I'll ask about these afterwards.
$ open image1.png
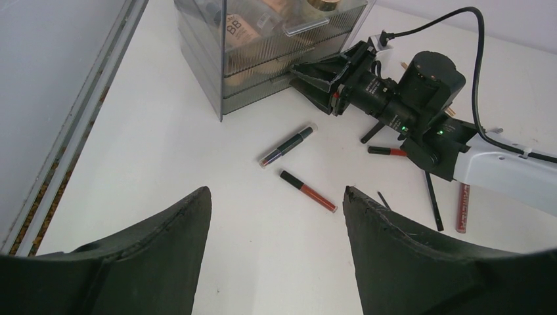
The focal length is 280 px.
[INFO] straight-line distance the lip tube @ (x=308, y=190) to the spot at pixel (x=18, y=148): 409mm
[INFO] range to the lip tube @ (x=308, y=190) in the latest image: 445mm
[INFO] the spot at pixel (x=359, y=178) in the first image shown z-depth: 483mm
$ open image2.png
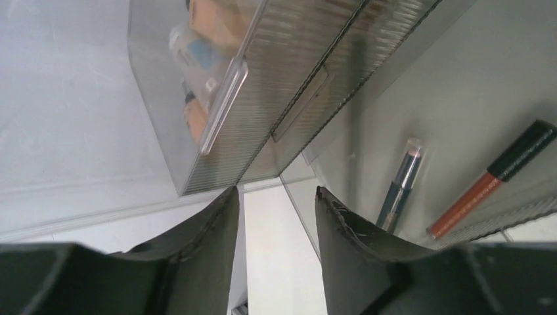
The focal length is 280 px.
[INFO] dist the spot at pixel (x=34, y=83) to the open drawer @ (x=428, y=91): 456mm
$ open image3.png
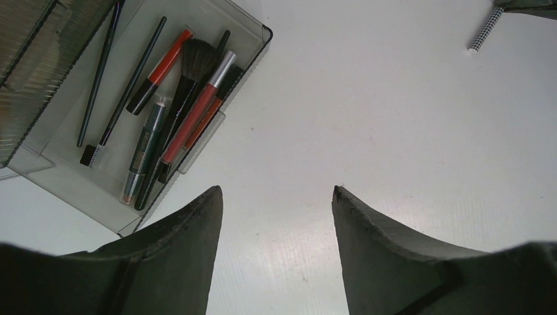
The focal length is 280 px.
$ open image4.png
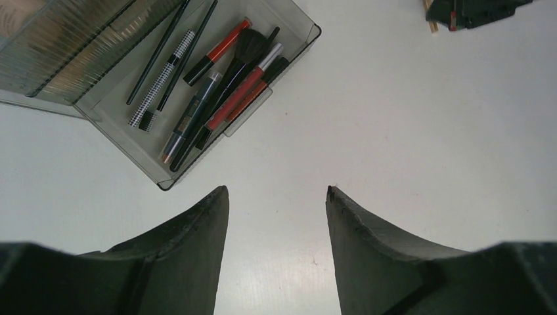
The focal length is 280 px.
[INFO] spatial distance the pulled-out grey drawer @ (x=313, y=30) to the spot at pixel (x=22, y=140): 367mm
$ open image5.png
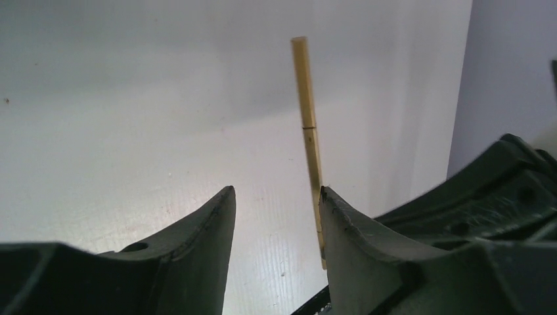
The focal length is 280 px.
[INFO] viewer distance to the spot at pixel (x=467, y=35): 604mm
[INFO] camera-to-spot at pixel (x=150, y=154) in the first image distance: 427mm
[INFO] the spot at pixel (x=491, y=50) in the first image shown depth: 686mm
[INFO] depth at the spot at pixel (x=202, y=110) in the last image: 226mm
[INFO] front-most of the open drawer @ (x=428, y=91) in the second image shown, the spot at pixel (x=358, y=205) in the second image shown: the open drawer @ (x=428, y=91) in the second image shown
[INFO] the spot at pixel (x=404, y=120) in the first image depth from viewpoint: 407mm
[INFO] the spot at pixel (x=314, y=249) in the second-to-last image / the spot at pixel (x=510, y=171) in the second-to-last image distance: 291mm
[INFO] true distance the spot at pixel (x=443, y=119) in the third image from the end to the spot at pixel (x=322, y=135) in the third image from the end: 141mm
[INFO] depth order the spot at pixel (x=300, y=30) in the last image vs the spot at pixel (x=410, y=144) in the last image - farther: the spot at pixel (x=410, y=144) in the last image
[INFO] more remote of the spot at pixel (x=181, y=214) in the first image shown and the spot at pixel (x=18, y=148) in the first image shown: the spot at pixel (x=18, y=148) in the first image shown
